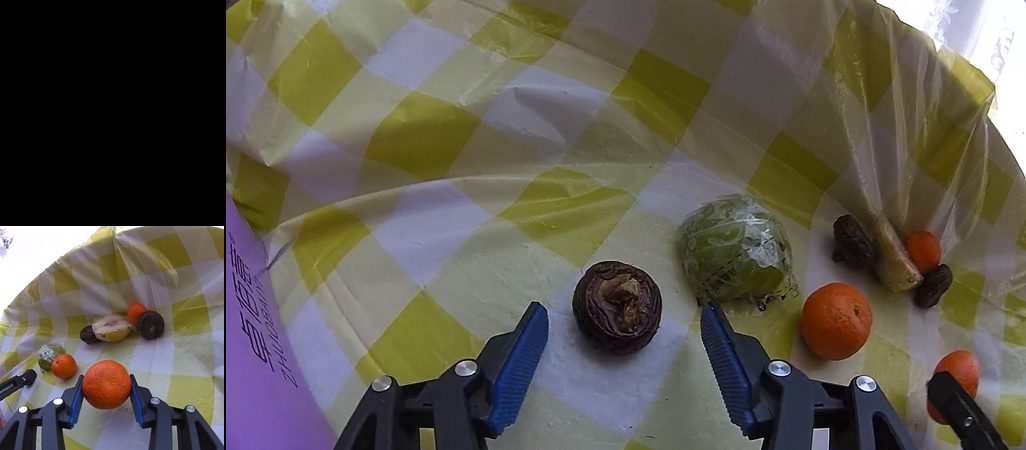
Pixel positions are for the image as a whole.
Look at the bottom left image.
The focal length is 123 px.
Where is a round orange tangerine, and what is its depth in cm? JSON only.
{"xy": [107, 384], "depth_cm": 9.1}
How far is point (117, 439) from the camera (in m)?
0.10
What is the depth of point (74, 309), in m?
0.24
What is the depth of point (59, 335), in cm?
29.4
